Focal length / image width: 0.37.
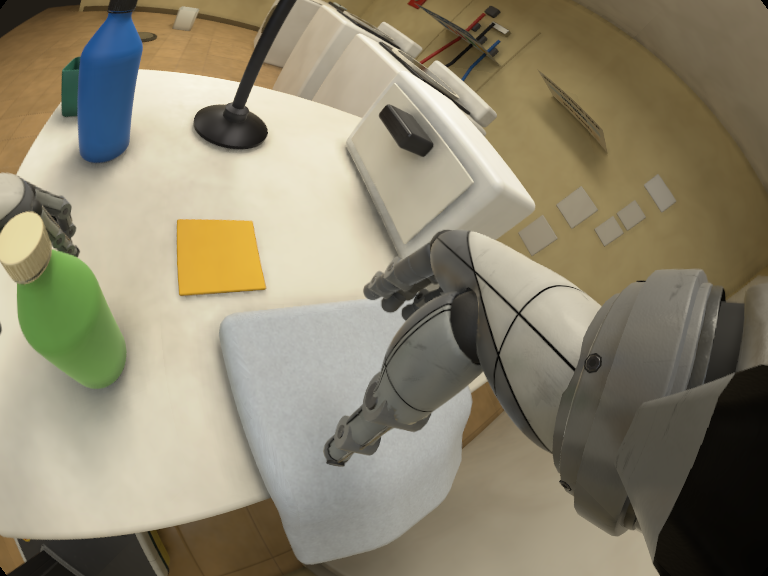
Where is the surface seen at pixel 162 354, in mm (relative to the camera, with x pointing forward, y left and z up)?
(263, 264, -79)

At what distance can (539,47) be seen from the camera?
5.698ft

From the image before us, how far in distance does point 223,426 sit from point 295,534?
16.2 centimetres

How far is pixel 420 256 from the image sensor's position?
0.496ft

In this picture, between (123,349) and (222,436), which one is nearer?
(123,349)

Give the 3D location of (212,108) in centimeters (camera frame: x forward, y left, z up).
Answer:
(46.8, 38.2, 40.0)

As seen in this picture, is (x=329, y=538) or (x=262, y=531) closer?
(x=329, y=538)

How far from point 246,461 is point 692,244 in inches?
100.97

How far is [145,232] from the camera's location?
0.307 meters

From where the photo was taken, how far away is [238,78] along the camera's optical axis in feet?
6.850

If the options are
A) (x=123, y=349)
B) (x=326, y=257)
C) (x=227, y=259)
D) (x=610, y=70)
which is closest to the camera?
(x=123, y=349)

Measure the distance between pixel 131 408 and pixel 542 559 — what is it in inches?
33.26

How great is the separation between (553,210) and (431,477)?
2280 millimetres

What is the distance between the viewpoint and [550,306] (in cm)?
6.1

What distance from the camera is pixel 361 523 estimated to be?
0.907 ft

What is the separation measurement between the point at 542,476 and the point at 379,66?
78.05 inches

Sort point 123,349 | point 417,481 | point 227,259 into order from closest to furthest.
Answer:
1. point 123,349
2. point 417,481
3. point 227,259

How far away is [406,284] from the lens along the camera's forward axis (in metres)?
0.177

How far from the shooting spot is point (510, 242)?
2301mm

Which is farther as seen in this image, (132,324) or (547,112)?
(547,112)

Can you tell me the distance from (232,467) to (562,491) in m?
0.935

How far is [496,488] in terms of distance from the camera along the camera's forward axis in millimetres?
868

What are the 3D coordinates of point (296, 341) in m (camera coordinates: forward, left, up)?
(0.330, 0.105, -0.064)
